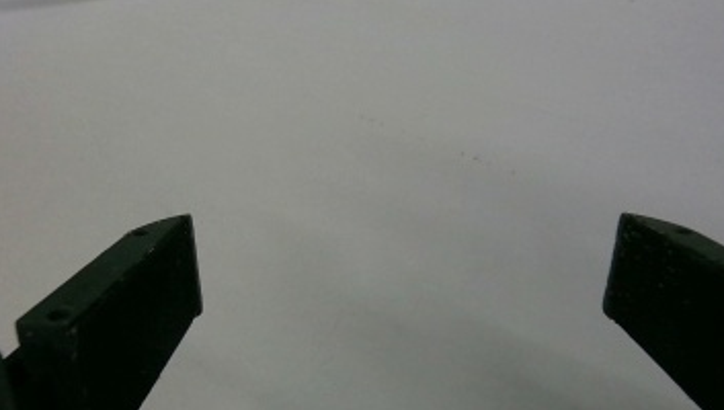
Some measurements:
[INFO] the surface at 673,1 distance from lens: 22.5 cm.
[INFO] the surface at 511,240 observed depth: 14.9 cm.
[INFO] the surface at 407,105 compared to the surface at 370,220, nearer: The surface at 370,220.
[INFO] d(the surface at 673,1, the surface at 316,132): 19.6 cm.
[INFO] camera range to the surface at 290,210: 16.3 cm.
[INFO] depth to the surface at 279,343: 13.3 cm.
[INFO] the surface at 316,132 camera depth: 18.7 cm.
